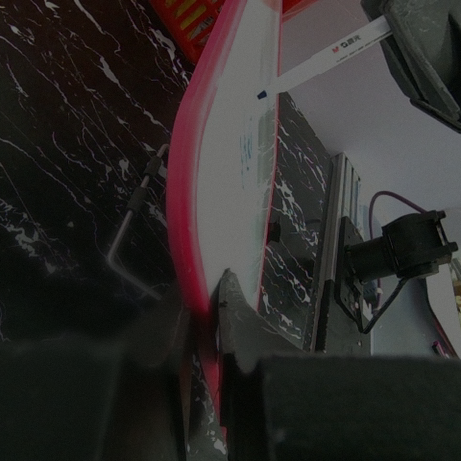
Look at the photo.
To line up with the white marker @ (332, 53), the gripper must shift right.
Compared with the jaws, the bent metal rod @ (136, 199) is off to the left.
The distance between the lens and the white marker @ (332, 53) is 185 mm.
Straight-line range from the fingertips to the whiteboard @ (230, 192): 37 mm.
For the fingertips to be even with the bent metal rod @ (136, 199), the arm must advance 149 mm.
